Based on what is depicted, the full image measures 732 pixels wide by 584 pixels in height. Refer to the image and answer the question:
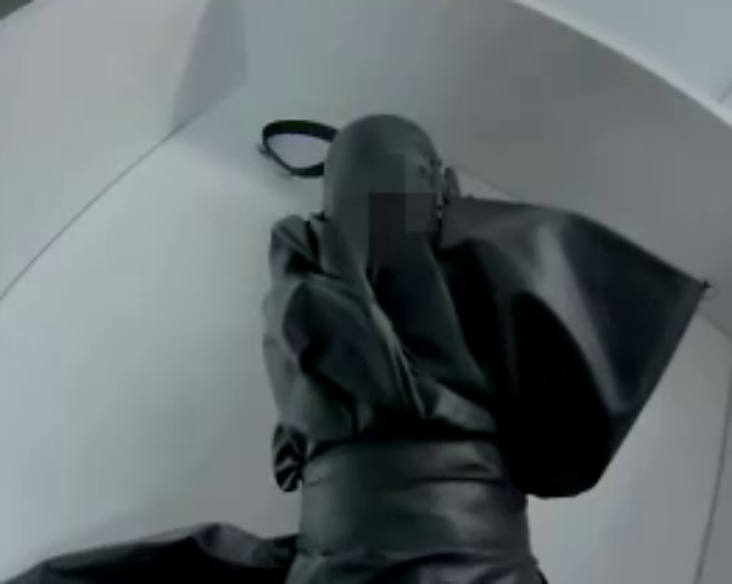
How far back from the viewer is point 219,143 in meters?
0.201

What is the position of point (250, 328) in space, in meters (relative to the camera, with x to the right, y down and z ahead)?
(-0.042, 0.012, 0.152)

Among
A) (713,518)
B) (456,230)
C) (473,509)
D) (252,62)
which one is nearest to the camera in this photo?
(473,509)

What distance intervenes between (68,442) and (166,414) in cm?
3.6

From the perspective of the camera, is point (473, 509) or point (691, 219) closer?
point (473, 509)

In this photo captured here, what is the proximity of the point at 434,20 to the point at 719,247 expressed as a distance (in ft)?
0.485

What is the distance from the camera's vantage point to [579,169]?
0.167 metres

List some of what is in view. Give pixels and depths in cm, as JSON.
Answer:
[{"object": "open white drawer", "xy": [57, 283], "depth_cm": 15.5}, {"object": "folded black umbrella", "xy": [398, 532], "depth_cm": 6.2}]

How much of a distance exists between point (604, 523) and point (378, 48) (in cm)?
20.9

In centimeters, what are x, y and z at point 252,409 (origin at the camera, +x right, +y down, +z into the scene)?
(-3.8, 3.8, 13.6)

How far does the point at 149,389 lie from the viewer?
0.447 ft

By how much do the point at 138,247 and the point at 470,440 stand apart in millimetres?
154

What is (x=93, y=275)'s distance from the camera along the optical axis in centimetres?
15.8

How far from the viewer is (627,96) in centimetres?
13.9

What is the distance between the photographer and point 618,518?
0.122 meters

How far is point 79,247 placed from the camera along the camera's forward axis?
0.165 metres

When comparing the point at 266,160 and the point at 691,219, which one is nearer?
the point at 691,219

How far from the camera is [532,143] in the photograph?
171 millimetres
